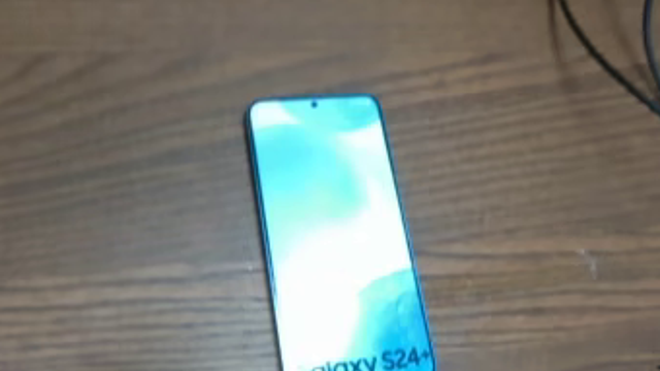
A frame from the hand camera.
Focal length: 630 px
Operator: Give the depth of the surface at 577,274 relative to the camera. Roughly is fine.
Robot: approx. 357 mm
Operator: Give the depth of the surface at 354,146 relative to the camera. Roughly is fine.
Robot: approx. 342 mm
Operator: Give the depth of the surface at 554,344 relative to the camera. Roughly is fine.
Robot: approx. 339 mm
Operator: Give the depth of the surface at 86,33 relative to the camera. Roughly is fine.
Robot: approx. 339 mm
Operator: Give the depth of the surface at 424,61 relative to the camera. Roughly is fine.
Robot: approx. 385 mm
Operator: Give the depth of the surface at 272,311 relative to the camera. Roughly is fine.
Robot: approx. 309 mm
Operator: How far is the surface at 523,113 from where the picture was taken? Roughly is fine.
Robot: approx. 388 mm
